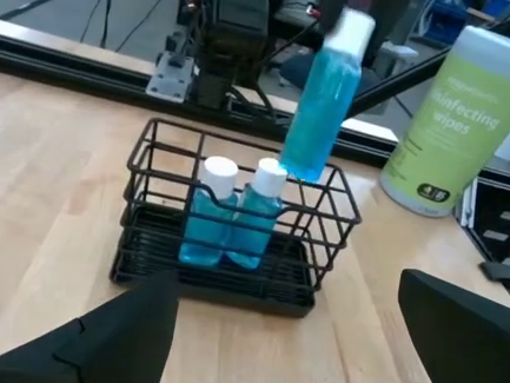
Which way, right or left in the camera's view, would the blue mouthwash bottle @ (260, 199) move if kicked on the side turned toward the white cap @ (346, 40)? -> Left
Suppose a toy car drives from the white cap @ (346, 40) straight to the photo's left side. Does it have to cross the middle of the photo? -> Yes
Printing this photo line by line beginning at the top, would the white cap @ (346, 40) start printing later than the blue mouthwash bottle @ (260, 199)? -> No
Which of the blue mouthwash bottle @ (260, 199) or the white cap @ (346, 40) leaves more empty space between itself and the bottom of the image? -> The white cap
